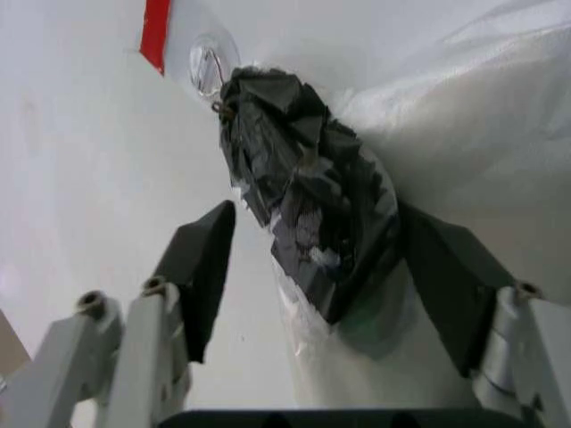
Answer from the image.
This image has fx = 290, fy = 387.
From the look of it, point (41, 404) is 6.2 centimetres from the camera.
The direct distance between point (91, 267) and point (41, 404) works out to 34.5 centimetres.
The distance from the camera to point (446, 337) is 9.6 centimetres.
In camera coordinates, point (217, 173) has a depth of 19.4 centimetres.
